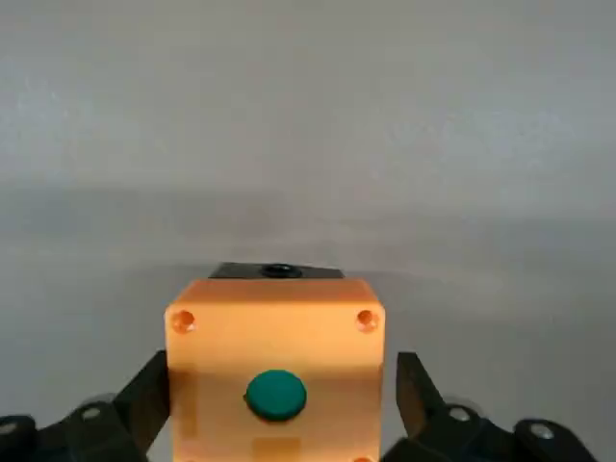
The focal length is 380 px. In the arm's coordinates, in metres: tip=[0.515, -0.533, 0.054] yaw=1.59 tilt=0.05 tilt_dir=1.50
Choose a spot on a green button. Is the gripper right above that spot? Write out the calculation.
Green button: pixel (276, 392)
Going straight down, the gripper lands at: (289, 357)
Error right in the picture ≈ -0.004 m
Error up in the picture ≈ 0.004 m
Picture right, in the arm's axes = (cos(yaw), sin(yaw)) = (cos(1.59), sin(1.59)) = (-0.019, 1.000)
Picture up, in the arm's axes = (-sin(yaw), cos(yaw)) = (-1.000, -0.019)
Move = error right · picture right + error up · picture up = -0.004 · (-0.019, 1.000) + 0.004 · (-1.000, -0.019) = (-0.004, -0.004) m
Target = tip + move = (0.515, -0.533) + (-0.004, -0.004) = (0.511, -0.537) m
Length of the move = √((-0.004)² + (-0.004)²) = 0.006 m
Lined up (within 0.02 m)? 0.006 < 0.02, so yes
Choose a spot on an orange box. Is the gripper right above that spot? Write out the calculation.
Orange box: pixel (234, 329)
Going straight down, the gripper lands at: (289, 357)
Error right in the picture ≈ -0.018 m
Error up in the picture ≈ 0.024 m
Picture right, in the arm's axes = (cos(yaw), sin(yaw)) = (cos(1.59), sin(1.59)) = (-0.019, 1.000)
Picture up, in the arm's axes = (-sin(yaw), cos(yaw)) = (-1.000, -0.019)
Move = error right · picture right + error up · picture up = -0.018 · (-0.019, 1.000) + 0.024 · (-1.000, -0.019) = (-0.024, -0.018) m
Target = tip + move = (0.515, -0.533) + (-0.024, -0.018) = (0.491, -0.551) m
Length of the move = √((-0.024)² + (-0.018)²) = 0.030 m
Lined up (within 0.02 m)? 0.030 ≥ 0.02, so no
